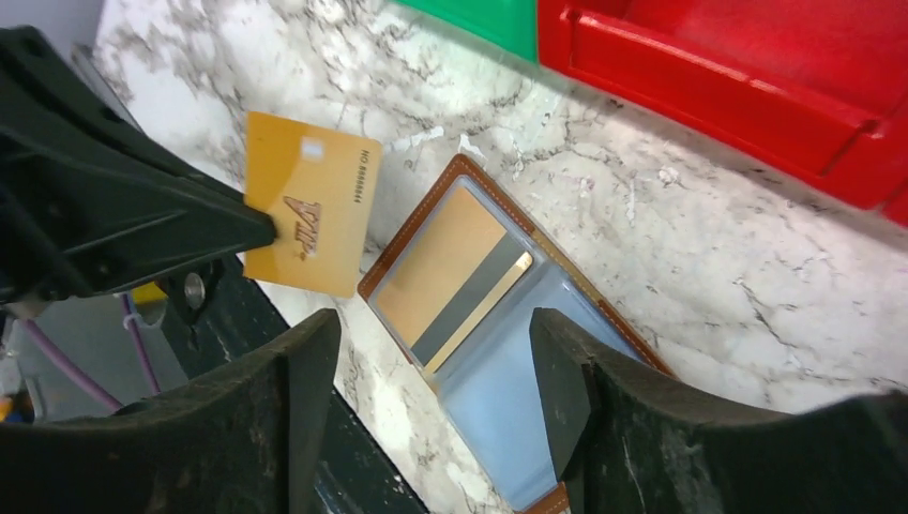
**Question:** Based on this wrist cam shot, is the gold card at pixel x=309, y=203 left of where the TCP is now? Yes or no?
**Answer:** yes

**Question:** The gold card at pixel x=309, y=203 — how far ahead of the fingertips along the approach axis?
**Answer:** around 6.7 centimetres

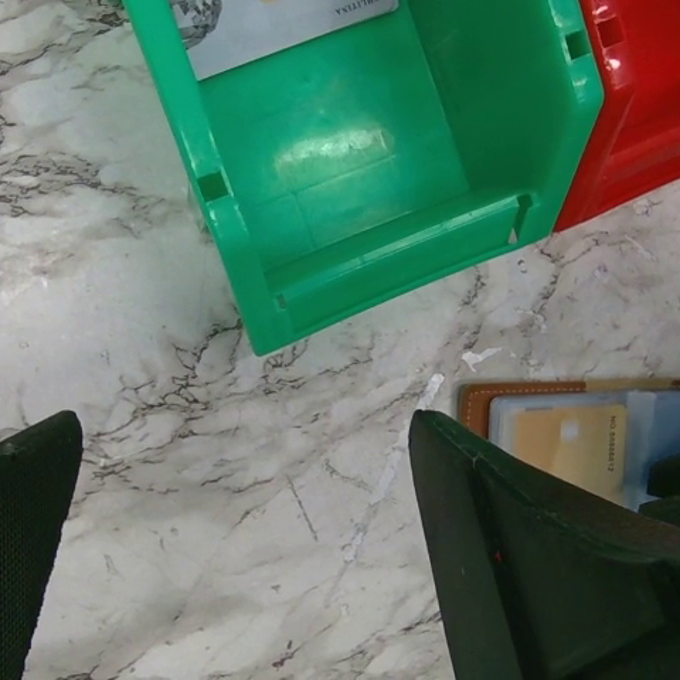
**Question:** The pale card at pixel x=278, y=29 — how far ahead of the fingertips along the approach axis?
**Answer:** around 15.9 centimetres

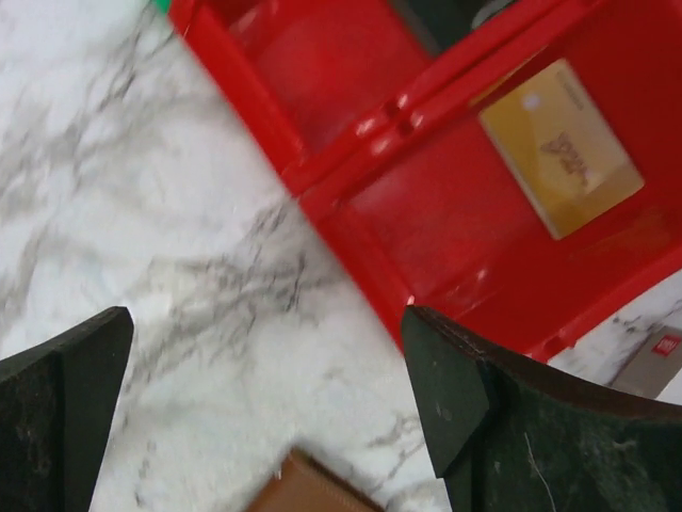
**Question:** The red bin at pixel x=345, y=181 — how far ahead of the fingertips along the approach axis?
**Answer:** around 9.1 centimetres

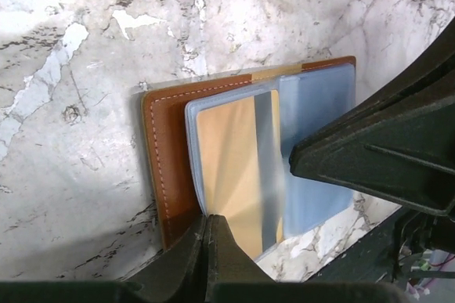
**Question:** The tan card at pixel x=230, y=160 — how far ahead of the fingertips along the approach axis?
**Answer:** around 2.1 centimetres

